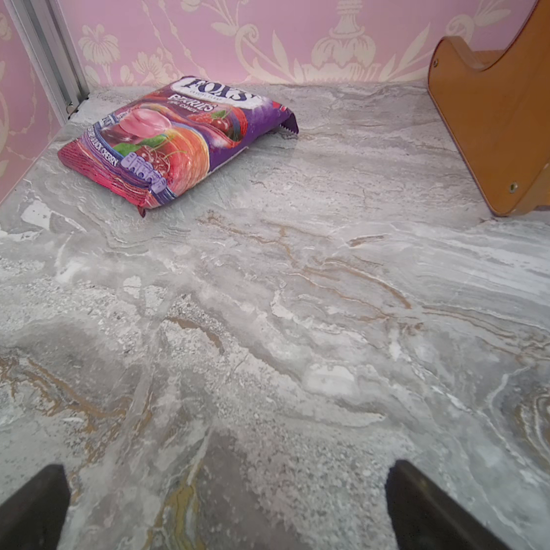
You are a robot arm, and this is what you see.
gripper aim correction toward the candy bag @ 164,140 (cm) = 4 left; 7 up
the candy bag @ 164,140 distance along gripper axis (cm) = 19
